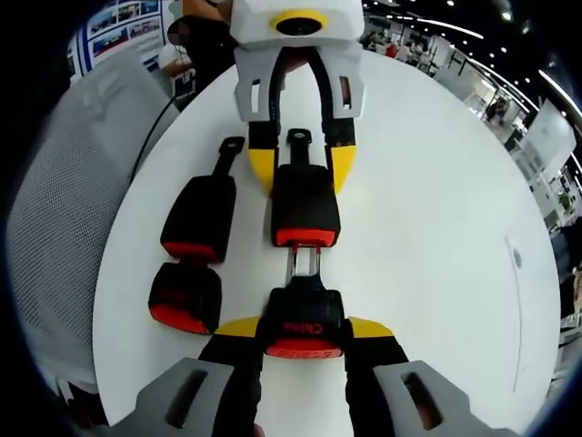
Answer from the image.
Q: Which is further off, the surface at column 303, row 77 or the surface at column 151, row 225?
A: the surface at column 303, row 77
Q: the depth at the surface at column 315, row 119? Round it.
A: 10 in
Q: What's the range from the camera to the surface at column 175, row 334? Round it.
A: 5 in
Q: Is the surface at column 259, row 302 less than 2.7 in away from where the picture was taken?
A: nope
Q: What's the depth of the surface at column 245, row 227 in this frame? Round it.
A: 7 in
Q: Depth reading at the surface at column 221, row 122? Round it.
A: 10 in
